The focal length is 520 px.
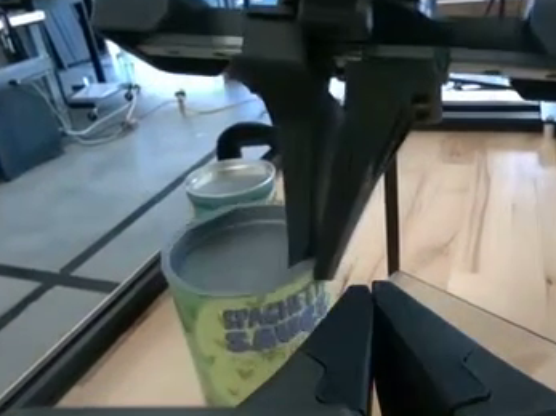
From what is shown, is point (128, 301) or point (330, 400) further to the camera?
point (128, 301)

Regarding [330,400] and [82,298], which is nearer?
[330,400]

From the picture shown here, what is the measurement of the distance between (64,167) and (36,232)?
854 mm

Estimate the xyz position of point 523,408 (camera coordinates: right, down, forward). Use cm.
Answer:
(2.7, 2.2, 5.5)

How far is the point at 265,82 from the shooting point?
0.178 metres

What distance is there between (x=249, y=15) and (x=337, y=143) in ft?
0.173

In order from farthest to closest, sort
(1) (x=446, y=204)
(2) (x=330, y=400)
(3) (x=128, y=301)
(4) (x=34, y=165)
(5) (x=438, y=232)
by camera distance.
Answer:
(4) (x=34, y=165)
(1) (x=446, y=204)
(5) (x=438, y=232)
(3) (x=128, y=301)
(2) (x=330, y=400)

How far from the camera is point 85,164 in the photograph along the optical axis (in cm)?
331.8

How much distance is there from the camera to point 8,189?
311.7 cm

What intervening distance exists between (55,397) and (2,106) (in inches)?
131.27

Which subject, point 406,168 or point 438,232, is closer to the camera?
point 438,232

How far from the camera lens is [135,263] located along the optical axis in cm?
215.9

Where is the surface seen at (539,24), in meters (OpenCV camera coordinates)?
(0.077, -0.054, 0.146)

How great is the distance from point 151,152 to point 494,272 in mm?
3108

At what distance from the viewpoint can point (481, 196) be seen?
1.684 ft

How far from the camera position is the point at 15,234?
2.581m

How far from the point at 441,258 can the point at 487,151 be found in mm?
243

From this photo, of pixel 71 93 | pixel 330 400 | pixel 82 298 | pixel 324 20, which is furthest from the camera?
pixel 71 93

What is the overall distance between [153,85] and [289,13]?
4.572 m

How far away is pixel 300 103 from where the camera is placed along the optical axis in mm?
176

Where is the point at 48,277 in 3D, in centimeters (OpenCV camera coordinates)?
(-92.0, 28.3, 216.6)

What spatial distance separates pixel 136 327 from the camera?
40.8 cm

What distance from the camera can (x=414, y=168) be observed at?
59.2 cm
